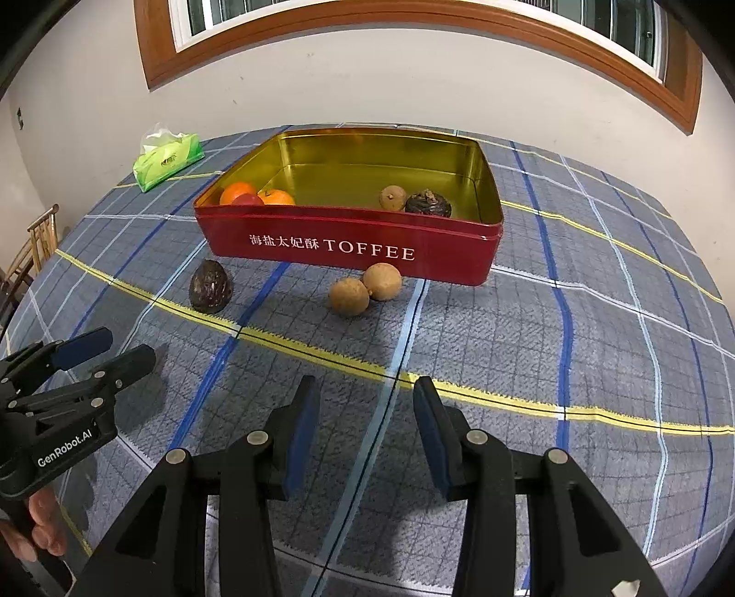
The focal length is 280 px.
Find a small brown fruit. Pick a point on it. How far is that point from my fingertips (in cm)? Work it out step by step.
Where the fingertips would meet: at (367, 389), depth ~ 12.9 cm
Small brown fruit: at (381, 278), depth ~ 17.0 cm
Forward = object depth - fingertip depth = 17.0 - 12.9 = 4.1 cm
Right of the fingertips ~ 0.9 cm
Down from the fingertips ~ -5.6 cm
Total distance = sqrt(forward**2 + right**2 + down**2) = sqrt(4.1**2 + 0.9**2 + (-5.6)**2) = 7.0 cm
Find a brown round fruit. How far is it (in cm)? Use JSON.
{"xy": [391, 198], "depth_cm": 22.5}
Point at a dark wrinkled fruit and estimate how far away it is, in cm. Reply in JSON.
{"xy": [210, 287], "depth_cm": 17.0}
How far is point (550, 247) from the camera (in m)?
0.216
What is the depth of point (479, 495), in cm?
5.3
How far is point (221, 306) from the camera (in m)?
0.182
